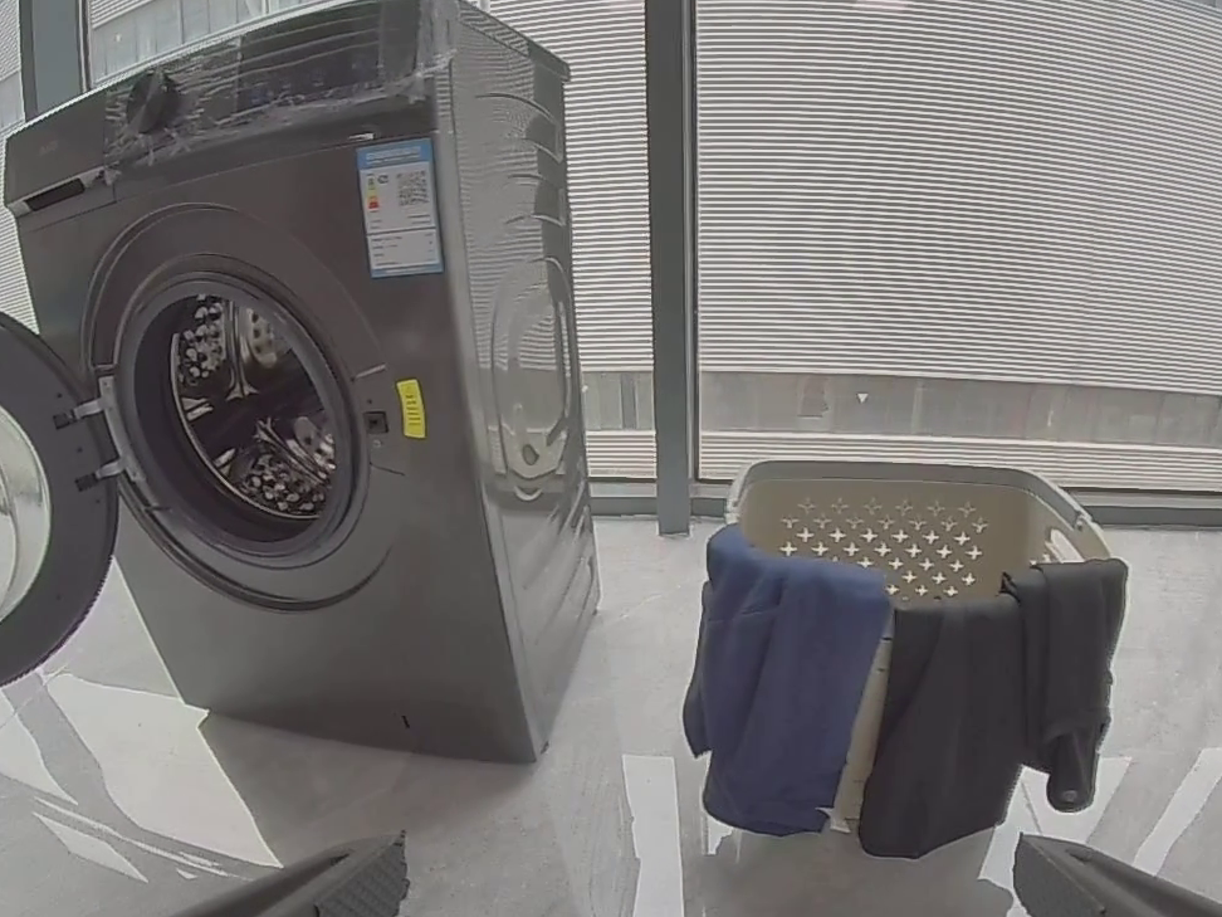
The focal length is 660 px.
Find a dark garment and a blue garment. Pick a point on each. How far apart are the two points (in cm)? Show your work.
Dark garment: at (1073, 605), depth ≈ 51.7 cm
Blue garment: at (787, 625), depth ≈ 53.4 cm
Difference across the image ≈ 25.1 cm
Depth difference = 53.4 - 51.7 = 1.7 cm
Total distance = sqrt(difference across the image^2 + depth difference^2) = sqrt(25.1^2 + 1.7^2) = 25.2 cm
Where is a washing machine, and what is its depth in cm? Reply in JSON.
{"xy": [293, 390], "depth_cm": 67.8}
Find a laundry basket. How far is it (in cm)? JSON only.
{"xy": [938, 531], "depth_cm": 78.3}
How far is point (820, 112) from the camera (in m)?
1.088
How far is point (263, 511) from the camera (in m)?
0.713
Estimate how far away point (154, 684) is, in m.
0.883
